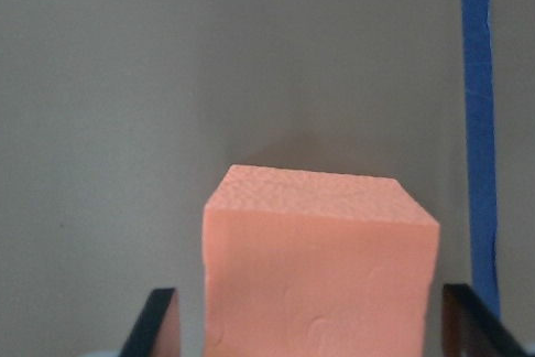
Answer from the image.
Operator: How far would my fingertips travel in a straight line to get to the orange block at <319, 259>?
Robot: Close to 41 millimetres.
